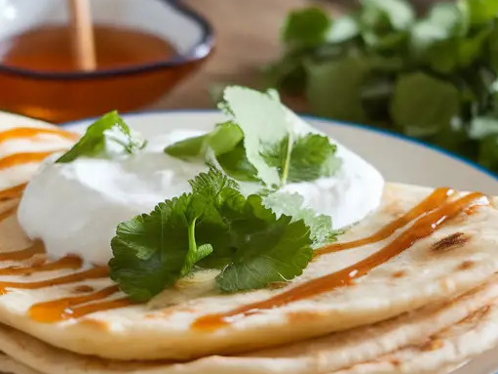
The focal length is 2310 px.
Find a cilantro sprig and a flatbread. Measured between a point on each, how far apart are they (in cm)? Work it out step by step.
Cilantro sprig: at (210, 241), depth ≈ 68.6 cm
Flatbread: at (242, 365), depth ≈ 63.5 cm
Offset across the image ≈ 3.2 cm
Depth offset = 68.6 - 63.5 = 5.1 cm
Straight-line distance = sqrt(offset across the image^2 + depth offset^2) = sqrt(3.2^2 + 5.1^2) = 6.0 cm
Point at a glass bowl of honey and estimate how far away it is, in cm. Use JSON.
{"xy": [44, 50], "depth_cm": 97.1}
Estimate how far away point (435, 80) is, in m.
0.89
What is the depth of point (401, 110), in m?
0.89
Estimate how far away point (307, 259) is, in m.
0.68
